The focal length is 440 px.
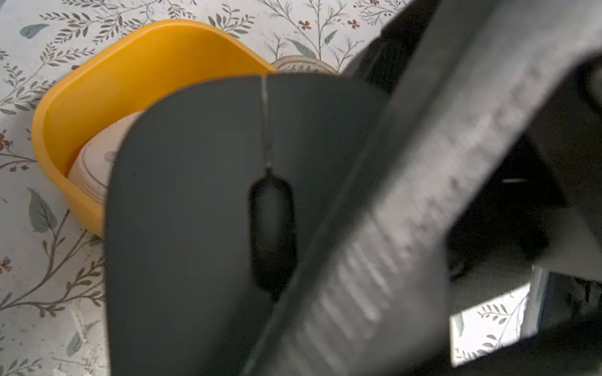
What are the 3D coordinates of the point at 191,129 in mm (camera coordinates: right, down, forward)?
(-16, -8, 65)

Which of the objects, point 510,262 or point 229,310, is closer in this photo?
point 229,310

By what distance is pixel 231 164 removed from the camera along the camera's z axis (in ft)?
0.212

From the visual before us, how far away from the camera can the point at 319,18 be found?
48.9cm

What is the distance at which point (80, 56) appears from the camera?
356 millimetres

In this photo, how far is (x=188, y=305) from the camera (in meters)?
0.062

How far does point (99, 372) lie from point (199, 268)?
225mm

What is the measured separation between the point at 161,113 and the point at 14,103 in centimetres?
31.5

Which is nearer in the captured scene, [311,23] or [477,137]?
[477,137]

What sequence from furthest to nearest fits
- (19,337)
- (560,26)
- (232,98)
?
(19,337), (232,98), (560,26)

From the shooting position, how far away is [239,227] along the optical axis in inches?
2.51

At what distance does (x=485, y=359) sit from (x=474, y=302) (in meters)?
0.052

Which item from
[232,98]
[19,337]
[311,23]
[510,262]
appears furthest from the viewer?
[311,23]

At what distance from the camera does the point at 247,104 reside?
66mm

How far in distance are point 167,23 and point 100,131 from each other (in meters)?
0.085

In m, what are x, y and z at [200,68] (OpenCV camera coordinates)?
(-0.078, -0.085, 0.344)

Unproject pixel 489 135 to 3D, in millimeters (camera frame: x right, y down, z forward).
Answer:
(20, -5, 48)

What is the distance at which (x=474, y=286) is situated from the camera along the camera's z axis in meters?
0.107

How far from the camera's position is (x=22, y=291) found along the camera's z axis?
251 mm

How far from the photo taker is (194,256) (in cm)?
6.3

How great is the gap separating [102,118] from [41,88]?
7.0cm
